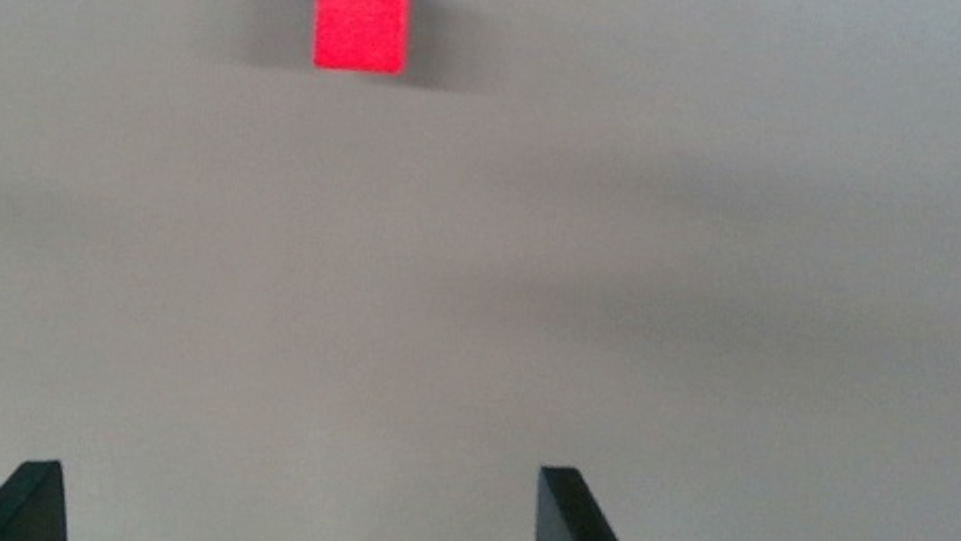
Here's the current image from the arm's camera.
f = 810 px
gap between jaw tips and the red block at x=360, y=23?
I estimate 31.4 centimetres.

